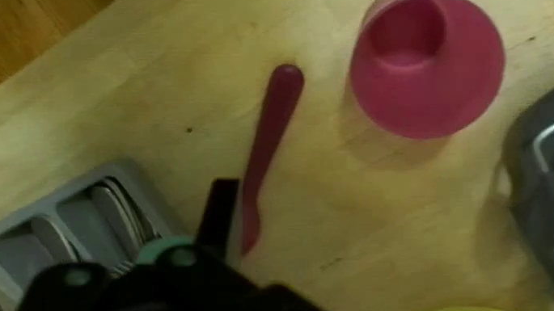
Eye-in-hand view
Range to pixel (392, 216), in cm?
42.9
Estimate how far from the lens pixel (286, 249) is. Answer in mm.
447
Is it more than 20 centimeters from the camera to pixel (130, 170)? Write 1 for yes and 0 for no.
1
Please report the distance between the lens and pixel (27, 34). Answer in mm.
1327
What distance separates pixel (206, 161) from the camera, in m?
0.421
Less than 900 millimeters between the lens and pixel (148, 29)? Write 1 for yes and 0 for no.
1
